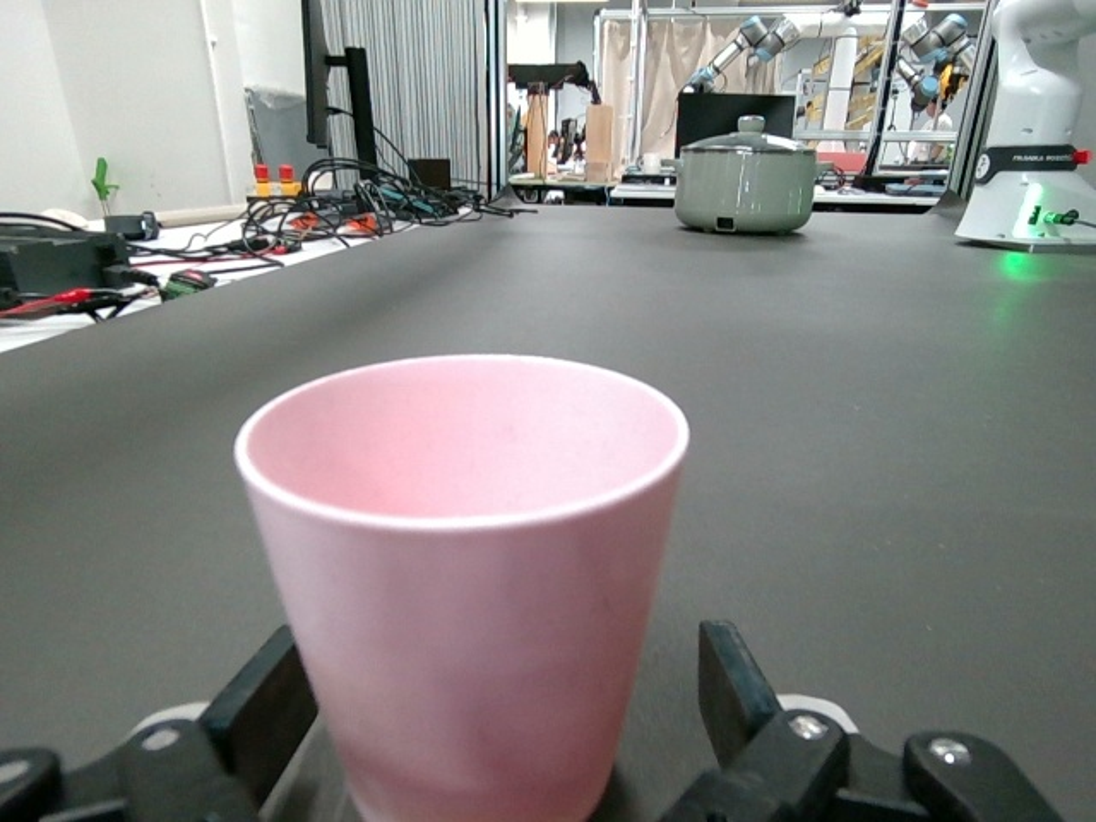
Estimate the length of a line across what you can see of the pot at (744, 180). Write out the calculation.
Physical size ≈ 23.2 cm
Edge pixels: (679, 174), (814, 174)
Size in the image = 814 - 679 = 135 px
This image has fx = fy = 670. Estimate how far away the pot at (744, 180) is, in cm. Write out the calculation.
Depth = focal length · physical size / size in the image = 670 · 23.2 / 135 = 115.1 cm
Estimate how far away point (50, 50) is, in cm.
241.3
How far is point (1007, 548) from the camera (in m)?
0.227
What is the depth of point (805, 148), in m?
1.134
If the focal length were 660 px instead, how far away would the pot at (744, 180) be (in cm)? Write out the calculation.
Depth = focal length · physical size / size in the image = 660 · 23.2 / 135 = 113.4 cm
